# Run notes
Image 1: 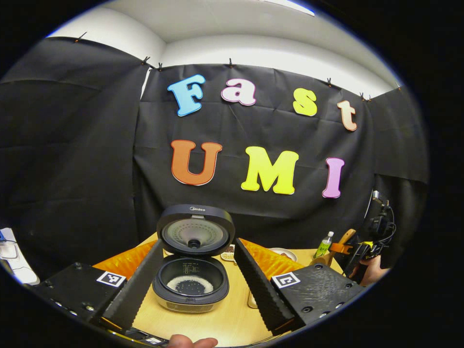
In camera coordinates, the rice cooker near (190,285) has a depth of 14.8 inches.
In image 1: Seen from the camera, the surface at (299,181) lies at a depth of 36.2 inches.
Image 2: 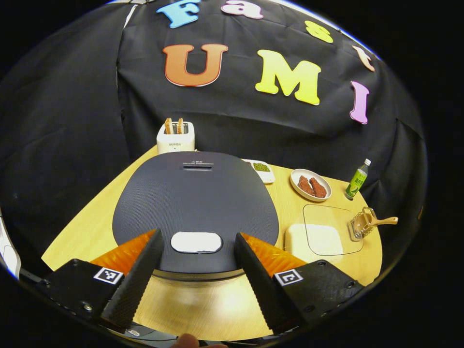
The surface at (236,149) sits 30.0 inches from the camera.
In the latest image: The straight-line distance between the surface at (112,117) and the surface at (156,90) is 11.2 inches.
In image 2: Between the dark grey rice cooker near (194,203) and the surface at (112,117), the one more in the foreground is the dark grey rice cooker near (194,203).
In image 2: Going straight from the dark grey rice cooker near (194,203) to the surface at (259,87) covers 26.7 inches.
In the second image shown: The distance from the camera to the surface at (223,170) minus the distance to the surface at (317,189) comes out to -11.9 inches.
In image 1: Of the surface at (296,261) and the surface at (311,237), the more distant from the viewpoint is the surface at (311,237).
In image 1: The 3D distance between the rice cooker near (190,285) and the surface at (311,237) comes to 34.8 inches.
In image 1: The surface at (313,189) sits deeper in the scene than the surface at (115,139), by 8.2 inches.
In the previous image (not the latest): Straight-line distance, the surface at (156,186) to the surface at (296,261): 38.3 inches.
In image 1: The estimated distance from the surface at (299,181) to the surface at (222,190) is 19.5 inches.
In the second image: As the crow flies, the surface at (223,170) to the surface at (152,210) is 5.2 inches.
